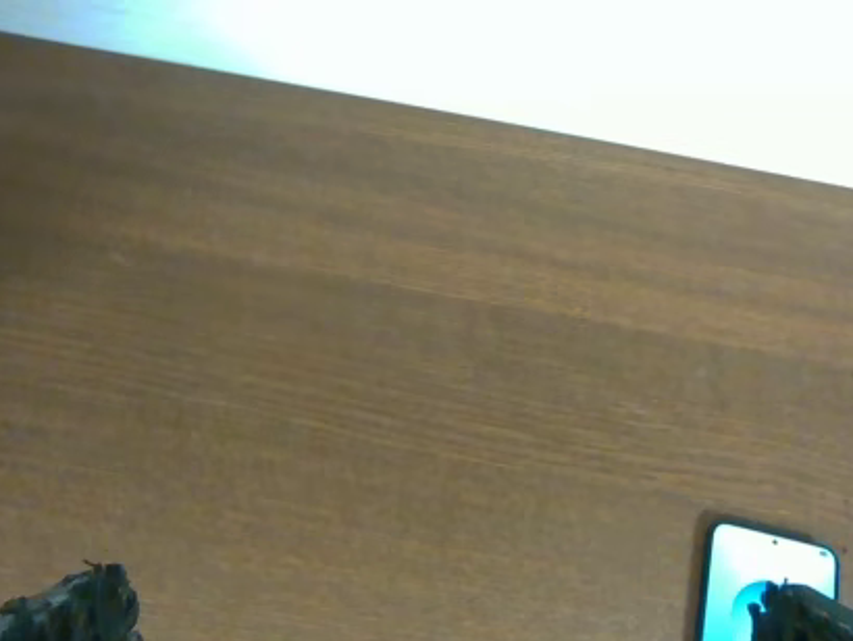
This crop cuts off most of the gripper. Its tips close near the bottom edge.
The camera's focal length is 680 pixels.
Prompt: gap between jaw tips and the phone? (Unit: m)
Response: about 0.344 m

